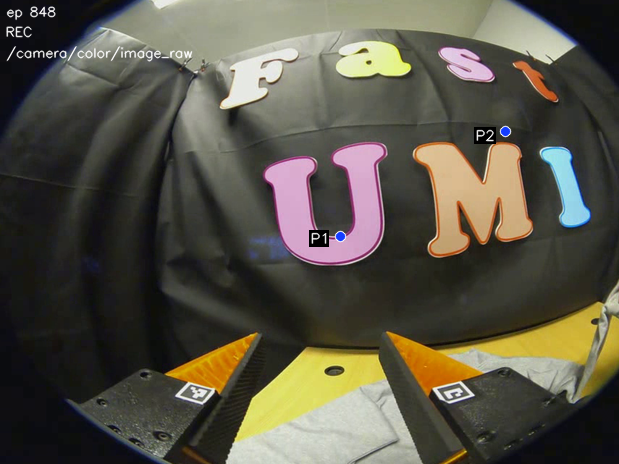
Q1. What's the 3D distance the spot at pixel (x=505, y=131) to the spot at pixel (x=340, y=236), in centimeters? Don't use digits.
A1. Sixty-two centimetres

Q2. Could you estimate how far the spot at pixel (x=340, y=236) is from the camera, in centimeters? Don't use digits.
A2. Fifty-six centimetres

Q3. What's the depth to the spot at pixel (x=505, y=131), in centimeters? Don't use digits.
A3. Forty-three centimetres

